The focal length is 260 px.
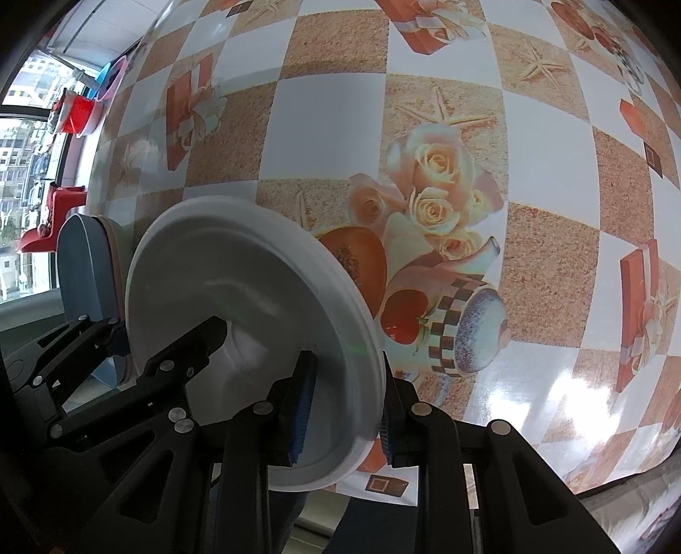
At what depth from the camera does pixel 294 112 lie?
0.135m

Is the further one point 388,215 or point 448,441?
point 388,215

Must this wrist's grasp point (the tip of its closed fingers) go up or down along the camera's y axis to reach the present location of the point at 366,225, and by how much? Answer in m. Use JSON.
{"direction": "up", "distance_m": 0.071}

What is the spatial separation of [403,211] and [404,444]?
0.107 metres

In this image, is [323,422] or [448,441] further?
[323,422]

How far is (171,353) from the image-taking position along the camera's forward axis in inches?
3.91

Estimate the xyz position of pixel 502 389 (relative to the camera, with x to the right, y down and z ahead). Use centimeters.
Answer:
(9.4, 5.7, 13.0)

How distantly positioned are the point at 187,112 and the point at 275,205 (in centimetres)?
13.2

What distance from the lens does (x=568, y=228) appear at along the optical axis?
0.348ft

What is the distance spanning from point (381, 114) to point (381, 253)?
7.9cm

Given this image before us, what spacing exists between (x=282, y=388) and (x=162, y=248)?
9.1 cm

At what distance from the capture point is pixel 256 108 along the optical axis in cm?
14.0

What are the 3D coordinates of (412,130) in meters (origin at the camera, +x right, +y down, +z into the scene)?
(0.037, -0.087, 0.121)

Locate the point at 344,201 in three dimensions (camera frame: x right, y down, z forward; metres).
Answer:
(0.001, -0.048, 0.137)

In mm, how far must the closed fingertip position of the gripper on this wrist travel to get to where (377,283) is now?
46

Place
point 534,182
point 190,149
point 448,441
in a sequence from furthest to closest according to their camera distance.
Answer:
point 190,149 → point 534,182 → point 448,441

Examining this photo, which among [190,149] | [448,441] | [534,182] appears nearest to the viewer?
[448,441]

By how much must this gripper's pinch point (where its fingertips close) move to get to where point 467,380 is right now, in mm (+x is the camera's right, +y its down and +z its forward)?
(70, 14, 6)

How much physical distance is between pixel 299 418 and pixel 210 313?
0.301 ft

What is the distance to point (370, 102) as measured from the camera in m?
0.123

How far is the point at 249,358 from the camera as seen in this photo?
0.475ft

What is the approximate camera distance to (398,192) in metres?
0.129

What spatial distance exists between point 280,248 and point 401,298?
0.247 feet

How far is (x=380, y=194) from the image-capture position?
0.132m

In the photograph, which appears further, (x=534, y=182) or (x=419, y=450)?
(x=534, y=182)

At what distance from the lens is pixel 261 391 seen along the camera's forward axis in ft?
0.467

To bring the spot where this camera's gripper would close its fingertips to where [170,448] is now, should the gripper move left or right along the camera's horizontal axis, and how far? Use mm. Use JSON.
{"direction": "left", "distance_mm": 49}
